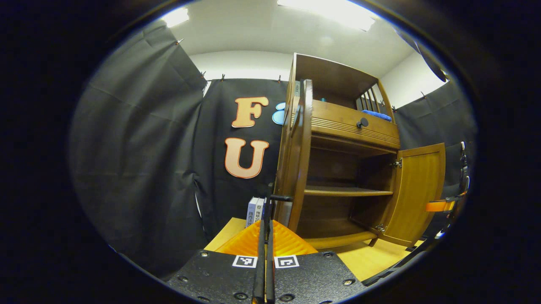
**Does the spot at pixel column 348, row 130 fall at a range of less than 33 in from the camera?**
Yes

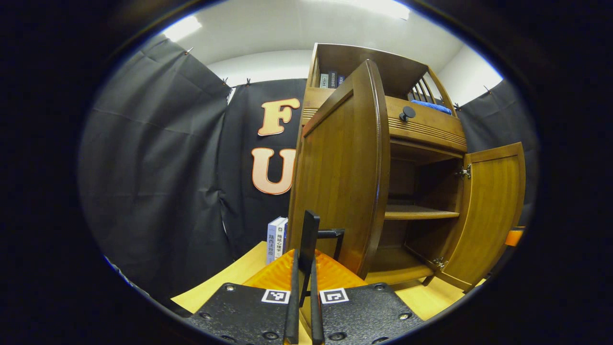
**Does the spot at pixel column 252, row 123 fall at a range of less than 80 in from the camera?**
Yes

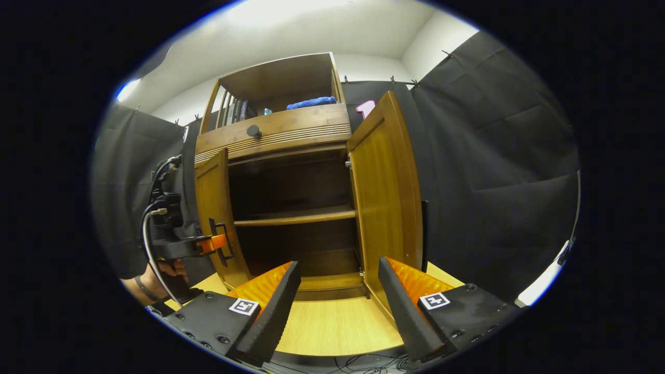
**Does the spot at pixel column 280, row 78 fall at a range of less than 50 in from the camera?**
Yes

